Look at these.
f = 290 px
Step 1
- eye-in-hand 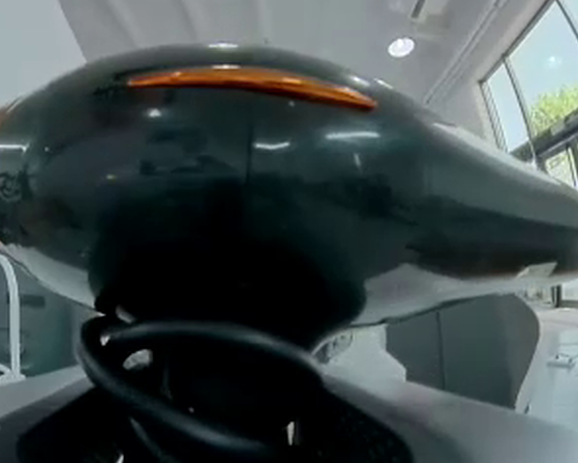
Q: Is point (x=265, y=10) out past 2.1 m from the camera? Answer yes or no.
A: yes
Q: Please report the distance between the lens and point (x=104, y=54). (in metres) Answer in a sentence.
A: Point (x=104, y=54) sits about 4.81 m away.
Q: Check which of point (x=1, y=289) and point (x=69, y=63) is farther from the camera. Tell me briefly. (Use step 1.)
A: Farther: point (x=69, y=63)
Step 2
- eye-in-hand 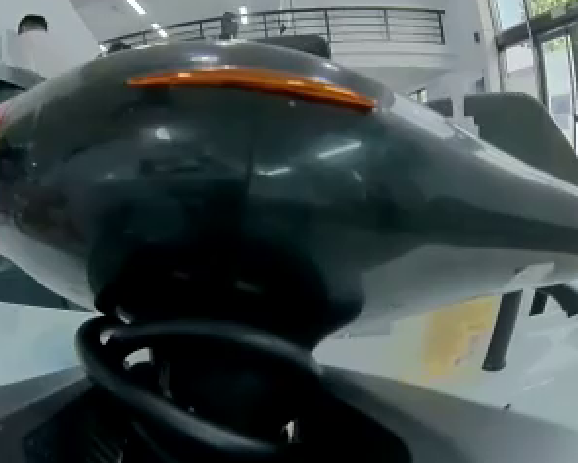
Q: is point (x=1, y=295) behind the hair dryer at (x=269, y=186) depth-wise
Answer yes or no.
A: yes
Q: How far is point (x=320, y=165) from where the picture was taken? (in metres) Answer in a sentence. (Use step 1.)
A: It's 0.07 m away.
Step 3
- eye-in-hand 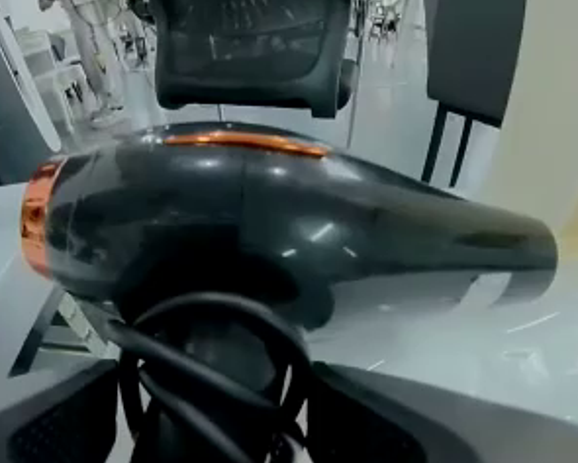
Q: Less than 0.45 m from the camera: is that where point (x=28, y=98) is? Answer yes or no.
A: no
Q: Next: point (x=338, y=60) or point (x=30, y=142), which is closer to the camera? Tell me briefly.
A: Point (x=338, y=60), it seems.
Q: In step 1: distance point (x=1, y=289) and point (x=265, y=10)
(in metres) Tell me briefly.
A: Approximately 5.50 m.
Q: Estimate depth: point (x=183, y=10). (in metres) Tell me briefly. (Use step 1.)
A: Somewhere near 4.23 m.
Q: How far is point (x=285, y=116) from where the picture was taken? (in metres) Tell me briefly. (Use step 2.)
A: Roughly 0.07 m.
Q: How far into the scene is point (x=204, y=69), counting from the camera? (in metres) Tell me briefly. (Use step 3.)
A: 0.62 m from the camera.
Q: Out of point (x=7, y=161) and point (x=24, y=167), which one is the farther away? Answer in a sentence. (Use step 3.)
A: It would be point (x=24, y=167).
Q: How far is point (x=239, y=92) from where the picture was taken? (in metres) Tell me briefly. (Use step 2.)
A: Roughly 0.07 m from the viewpoint.
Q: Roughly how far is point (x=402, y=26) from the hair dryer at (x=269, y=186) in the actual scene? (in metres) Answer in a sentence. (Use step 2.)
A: My estimate is 7.02 m.
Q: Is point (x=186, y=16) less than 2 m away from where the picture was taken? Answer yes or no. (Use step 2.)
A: no
